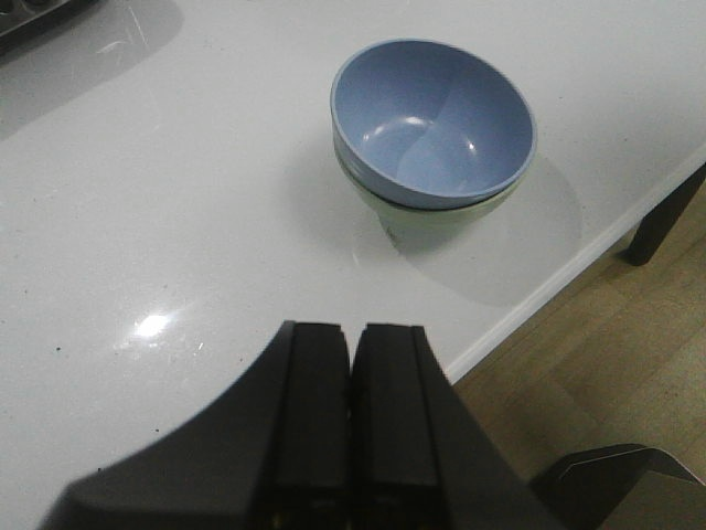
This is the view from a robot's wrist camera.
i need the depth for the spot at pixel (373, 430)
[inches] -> 3.2 in from the camera.
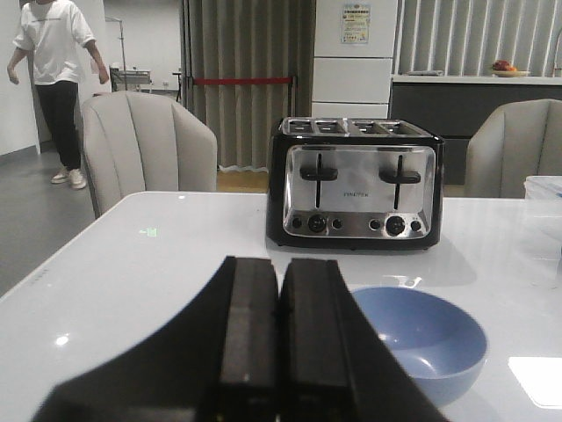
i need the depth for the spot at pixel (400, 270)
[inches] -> 23.7 in from the camera.
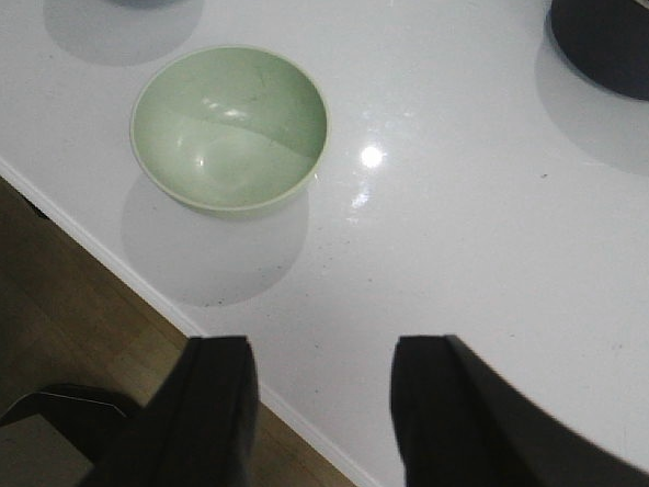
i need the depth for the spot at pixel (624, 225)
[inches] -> 16.6 in from the camera.
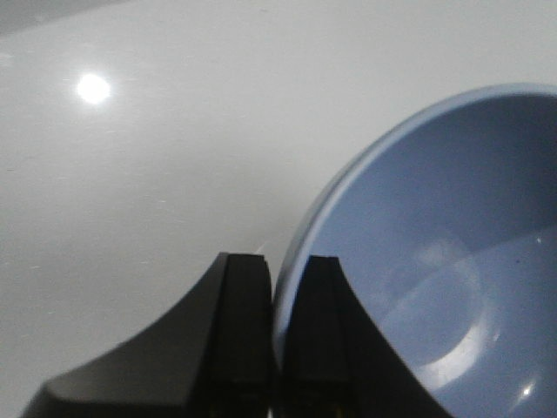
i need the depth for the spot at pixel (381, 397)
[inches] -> 2.6 in from the camera.
